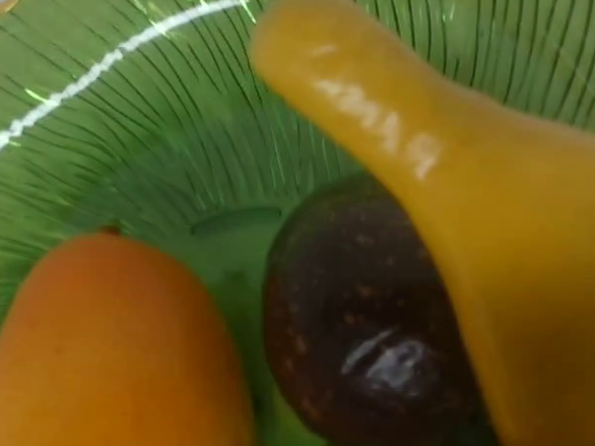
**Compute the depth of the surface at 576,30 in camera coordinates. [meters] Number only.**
0.188

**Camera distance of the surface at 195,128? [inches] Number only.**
9.9

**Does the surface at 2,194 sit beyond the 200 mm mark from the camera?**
Yes

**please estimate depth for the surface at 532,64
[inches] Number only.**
7.8

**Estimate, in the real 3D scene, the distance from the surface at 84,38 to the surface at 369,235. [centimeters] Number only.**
11.2

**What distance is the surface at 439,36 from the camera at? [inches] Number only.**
8.3

